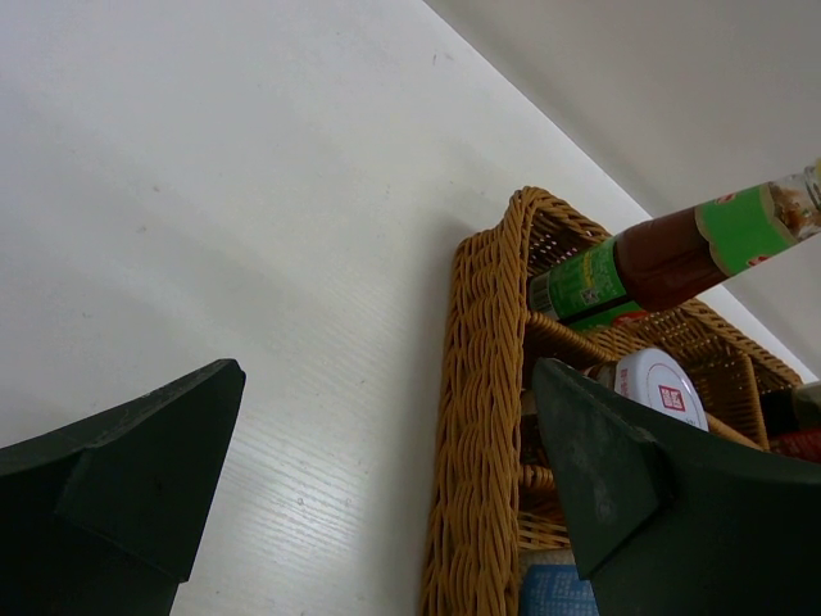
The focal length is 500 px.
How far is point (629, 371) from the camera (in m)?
0.24
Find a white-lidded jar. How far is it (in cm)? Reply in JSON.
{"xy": [648, 377], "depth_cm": 23.6}
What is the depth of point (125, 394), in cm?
20.1
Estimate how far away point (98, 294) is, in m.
0.21
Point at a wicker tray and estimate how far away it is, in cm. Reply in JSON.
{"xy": [494, 510], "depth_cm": 21.6}
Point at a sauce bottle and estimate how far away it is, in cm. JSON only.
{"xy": [651, 268], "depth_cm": 27.1}
